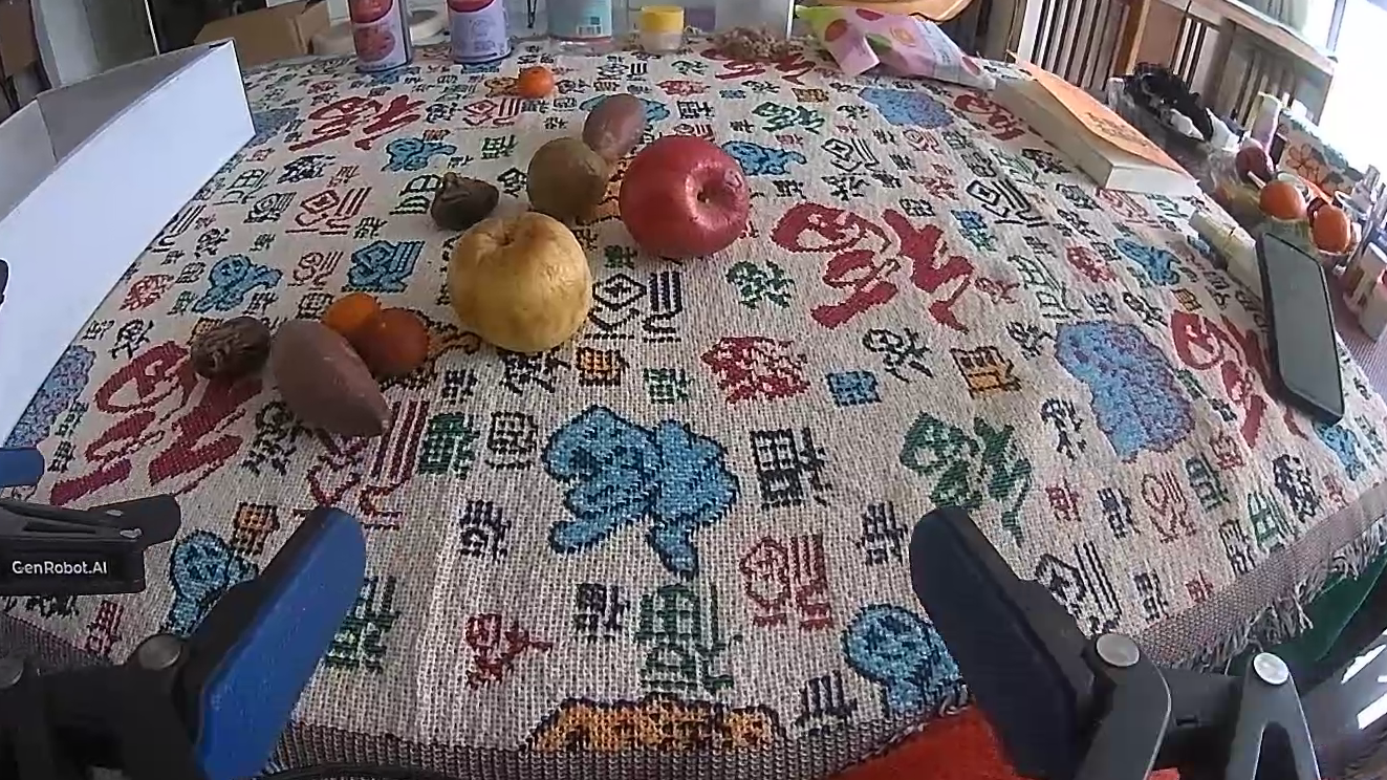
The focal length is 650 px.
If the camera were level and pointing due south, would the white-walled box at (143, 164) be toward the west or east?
east
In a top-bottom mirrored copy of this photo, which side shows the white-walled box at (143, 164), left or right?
left
